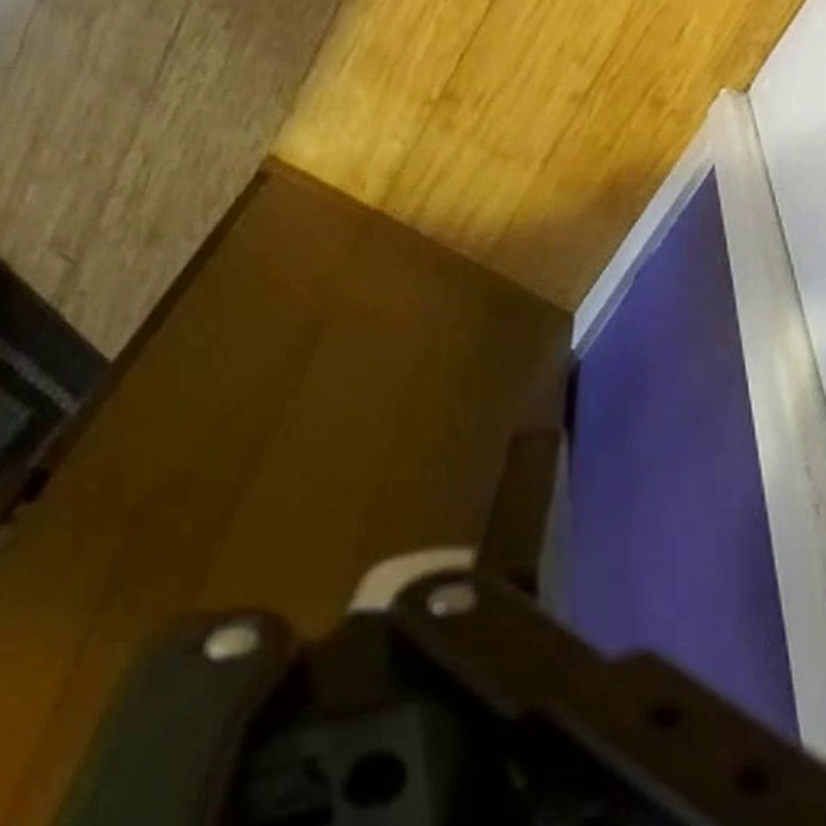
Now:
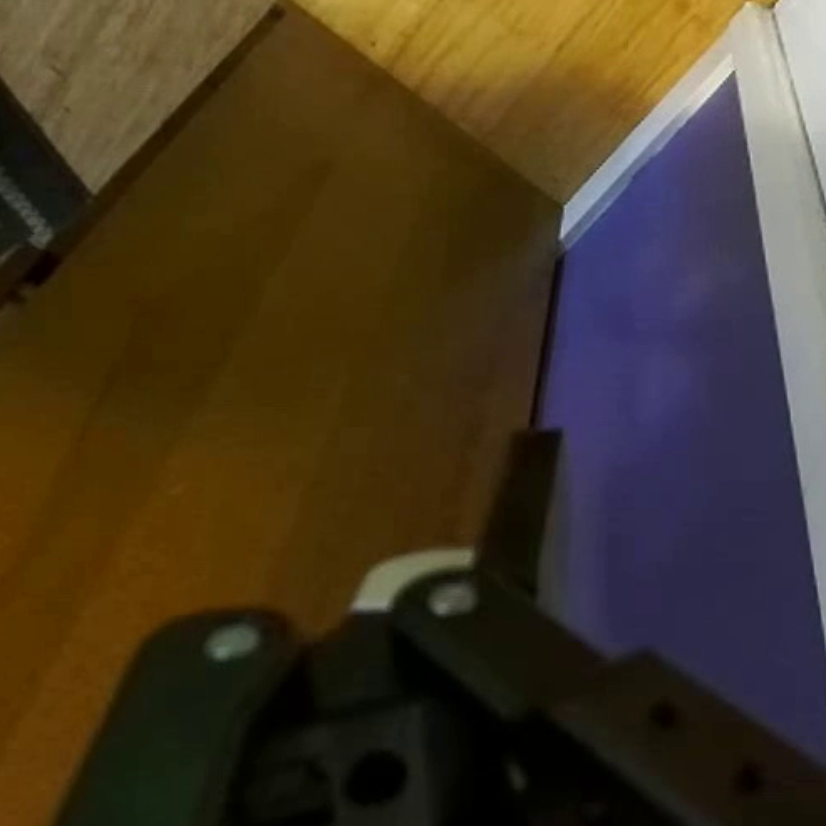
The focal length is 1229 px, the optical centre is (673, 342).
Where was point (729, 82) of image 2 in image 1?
[711, 175]
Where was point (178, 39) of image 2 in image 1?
[176, 211]
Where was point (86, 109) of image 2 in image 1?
[100, 290]
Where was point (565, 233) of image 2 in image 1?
[577, 342]
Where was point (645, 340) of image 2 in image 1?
[649, 460]
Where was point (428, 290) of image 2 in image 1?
[436, 432]
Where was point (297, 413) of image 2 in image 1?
[303, 590]
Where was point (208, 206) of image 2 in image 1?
[201, 389]
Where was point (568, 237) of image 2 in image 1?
[581, 345]
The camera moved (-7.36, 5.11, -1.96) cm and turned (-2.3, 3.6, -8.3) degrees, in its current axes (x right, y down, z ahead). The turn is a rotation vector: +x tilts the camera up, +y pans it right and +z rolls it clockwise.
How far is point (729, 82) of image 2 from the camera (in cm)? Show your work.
Same point in image 1: (711, 175)
Lens distortion: small
Without the rotation = (711, 175) rotated by (2.3, -3.6, 8.3) degrees = (661, 126)
Disparity in x = 661 - 729 = -68 px
Pixels from centre = 661 - 673 = -12 px
Depth = (focal length * move right - pixels from centre * move ahead) / disparity = (1229 * (-7.36) - (-12) * (-1.96)) / (-68) = (-9045.44 - 23.52) / (-68) = -9068.96 / (-68) = 133.4 cm
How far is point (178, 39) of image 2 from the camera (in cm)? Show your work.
Same point in image 1: (176, 211)
Lens distortion: small
Without the rotation = (176, 211) rotated by (2.3, -3.6, 8.3) degrees = (109, 78)
Disparity in x = 109 - 178 = -69 px
Pixels from centre = 109 - 673 = -564 px
Depth = (focal length * move right - pixels from centre * move ahead) / disparity = (1229 * (-7.36) - (-564) * (-1.96)) / (-69) = (-9045.44 - 1105.44) / (-69) = -10150.88 / (-69) = 147.1 cm
